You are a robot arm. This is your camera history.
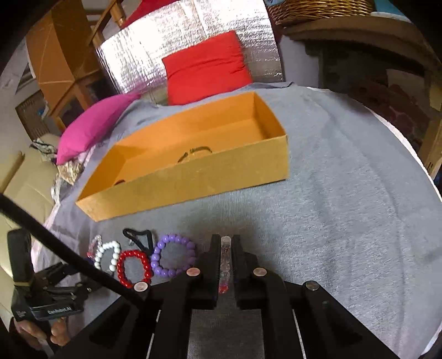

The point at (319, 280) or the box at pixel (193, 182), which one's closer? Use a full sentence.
The nearer to the camera, of the box at pixel (193, 182) and the point at (319, 280), is the point at (319, 280).
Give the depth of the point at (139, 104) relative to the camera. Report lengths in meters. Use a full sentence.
As far as I can tell, the point at (139, 104) is 0.563 metres from the camera.
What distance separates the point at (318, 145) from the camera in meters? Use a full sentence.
The point at (318, 145) appears at a camera distance of 0.226 metres.
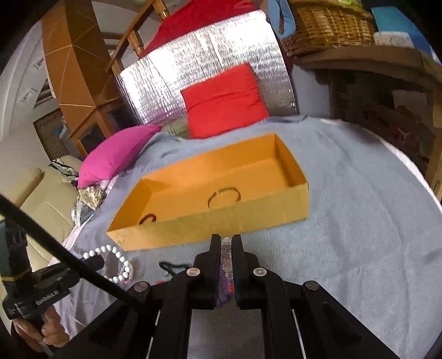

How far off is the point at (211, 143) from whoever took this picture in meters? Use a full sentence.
The camera sees the point at (211, 143) at a depth of 0.603 metres.
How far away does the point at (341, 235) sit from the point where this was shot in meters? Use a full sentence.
The point at (341, 235) has a depth from the camera of 0.180 metres.
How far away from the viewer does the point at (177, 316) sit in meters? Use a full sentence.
The point at (177, 316) sits 0.047 metres from the camera.
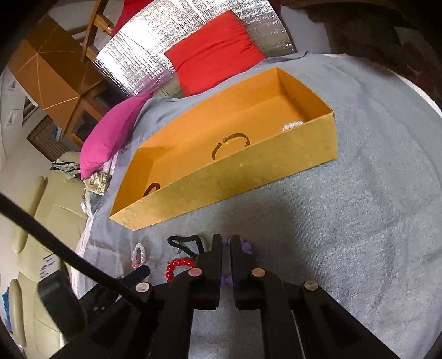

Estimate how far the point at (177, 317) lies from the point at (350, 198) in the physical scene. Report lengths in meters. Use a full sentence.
The point at (177, 317) lies at a distance from the point at (350, 198) of about 0.171 metres.
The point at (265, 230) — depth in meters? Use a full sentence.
The distance from the camera to the point at (265, 230) is 0.168 metres.
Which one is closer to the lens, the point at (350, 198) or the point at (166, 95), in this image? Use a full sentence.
Looking at the point at (350, 198) and the point at (166, 95), what sits nearer the lens is the point at (350, 198).
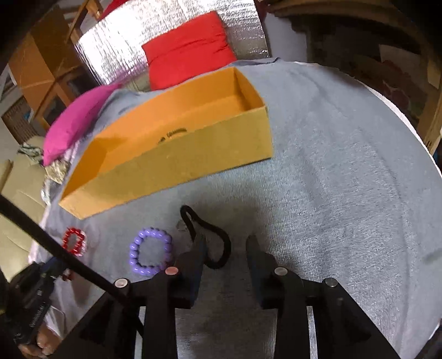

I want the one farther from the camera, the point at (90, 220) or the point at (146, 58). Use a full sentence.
Of the two, the point at (90, 220) and the point at (146, 58), the farther is the point at (146, 58).
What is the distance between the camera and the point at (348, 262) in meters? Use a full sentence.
The range from the camera to the point at (348, 262) is 0.101 metres.
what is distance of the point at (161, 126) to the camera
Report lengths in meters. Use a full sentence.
The estimated depth of the point at (161, 126) from the camera is 0.314 metres.
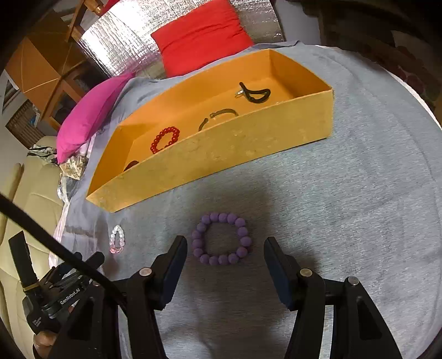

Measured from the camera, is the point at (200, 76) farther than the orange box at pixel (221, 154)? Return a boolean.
True
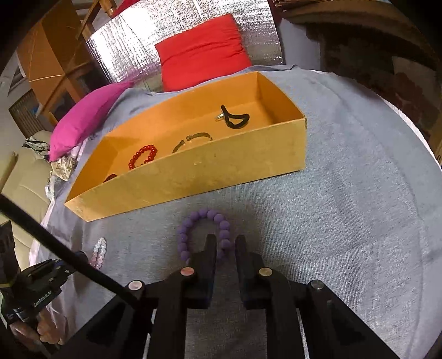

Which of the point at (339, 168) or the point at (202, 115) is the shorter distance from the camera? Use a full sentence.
Comparing the point at (339, 168) and the point at (202, 115), the smaller distance from the camera belongs to the point at (339, 168).
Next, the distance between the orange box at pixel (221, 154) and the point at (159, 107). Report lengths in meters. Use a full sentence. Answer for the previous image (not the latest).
The point at (159, 107) lies at a distance from the orange box at pixel (221, 154) of about 0.227 metres.
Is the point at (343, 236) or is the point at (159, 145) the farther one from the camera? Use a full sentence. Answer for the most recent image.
Of the point at (343, 236) and the point at (159, 145), the more remote from the camera is the point at (159, 145).
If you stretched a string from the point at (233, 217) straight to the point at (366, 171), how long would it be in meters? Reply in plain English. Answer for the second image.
Straight-line distance, the point at (233, 217) to the point at (366, 171): 0.269 metres.
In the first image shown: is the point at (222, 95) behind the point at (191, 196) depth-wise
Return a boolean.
True
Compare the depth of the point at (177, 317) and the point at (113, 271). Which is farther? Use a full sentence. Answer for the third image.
Of the point at (177, 317) and the point at (113, 271), the one farther from the camera is the point at (113, 271).
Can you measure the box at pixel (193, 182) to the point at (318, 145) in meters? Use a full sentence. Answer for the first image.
From the box at pixel (193, 182) to the point at (318, 145) it is 0.195 metres.
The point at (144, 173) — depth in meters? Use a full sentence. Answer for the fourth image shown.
Seen from the camera, the point at (144, 173) lies at a depth of 0.173 metres.
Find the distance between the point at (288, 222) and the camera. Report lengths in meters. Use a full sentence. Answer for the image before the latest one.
The point at (288, 222) appears at a camera distance of 0.141 metres.
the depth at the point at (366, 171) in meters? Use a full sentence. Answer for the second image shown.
The image puts the point at (366, 171) at a depth of 0.235 metres.
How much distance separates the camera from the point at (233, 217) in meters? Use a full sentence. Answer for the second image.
Measured from the camera, the point at (233, 217) is 0.221 metres away.
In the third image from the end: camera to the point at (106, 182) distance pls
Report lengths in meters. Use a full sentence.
The image puts the point at (106, 182) at a depth of 0.175 metres.
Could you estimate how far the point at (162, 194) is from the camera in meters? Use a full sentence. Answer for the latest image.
Along the camera's viewing axis, the point at (162, 194) is 0.184 metres out.
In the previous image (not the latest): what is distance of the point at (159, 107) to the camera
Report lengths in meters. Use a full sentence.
The image puts the point at (159, 107) at a depth of 0.297 metres.
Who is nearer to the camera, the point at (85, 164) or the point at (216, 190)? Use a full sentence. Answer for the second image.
Out of the point at (85, 164) and the point at (216, 190), closest to the camera is the point at (216, 190).
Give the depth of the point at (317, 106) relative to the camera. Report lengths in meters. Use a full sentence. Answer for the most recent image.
The depth of the point at (317, 106) is 0.223 metres.
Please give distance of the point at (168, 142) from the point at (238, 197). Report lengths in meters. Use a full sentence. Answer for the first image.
The segment joining the point at (168, 142) and the point at (238, 197) has a length of 0.248 metres.
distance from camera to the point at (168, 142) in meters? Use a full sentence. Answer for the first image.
Measured from the camera, the point at (168, 142) is 0.365 metres away.
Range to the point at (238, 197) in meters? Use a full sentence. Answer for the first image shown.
The point at (238, 197) appears at a camera distance of 0.208 metres.
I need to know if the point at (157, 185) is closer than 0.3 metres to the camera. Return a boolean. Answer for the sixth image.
True
